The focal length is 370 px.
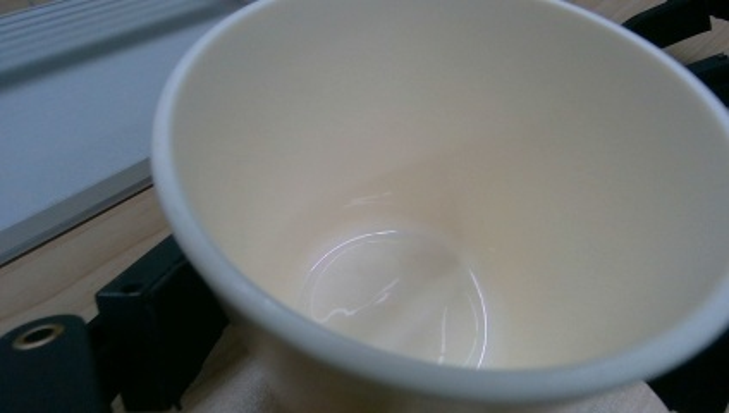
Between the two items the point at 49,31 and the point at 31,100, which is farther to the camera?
the point at 49,31

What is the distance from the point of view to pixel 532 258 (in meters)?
0.10

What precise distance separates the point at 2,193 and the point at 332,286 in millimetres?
126

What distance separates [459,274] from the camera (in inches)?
4.64

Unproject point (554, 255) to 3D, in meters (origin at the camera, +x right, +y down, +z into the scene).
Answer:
(0.048, 0.012, 0.094)

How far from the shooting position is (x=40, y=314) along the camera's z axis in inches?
4.86

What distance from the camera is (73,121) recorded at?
0.16m

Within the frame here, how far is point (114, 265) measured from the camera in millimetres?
135

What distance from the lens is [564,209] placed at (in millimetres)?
92

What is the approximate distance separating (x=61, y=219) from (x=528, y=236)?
16.0 cm

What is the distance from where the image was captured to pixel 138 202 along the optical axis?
0.15 metres

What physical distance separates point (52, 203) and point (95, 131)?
3.8 centimetres

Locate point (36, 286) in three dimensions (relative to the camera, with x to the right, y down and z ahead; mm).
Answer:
(-114, 28, 129)

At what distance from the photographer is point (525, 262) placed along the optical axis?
0.333ft

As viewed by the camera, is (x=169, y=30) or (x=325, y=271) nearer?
(x=325, y=271)

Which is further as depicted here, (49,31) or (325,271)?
(49,31)

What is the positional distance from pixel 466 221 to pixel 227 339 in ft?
0.27

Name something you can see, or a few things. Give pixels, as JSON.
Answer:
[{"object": "cup", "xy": [447, 191]}]
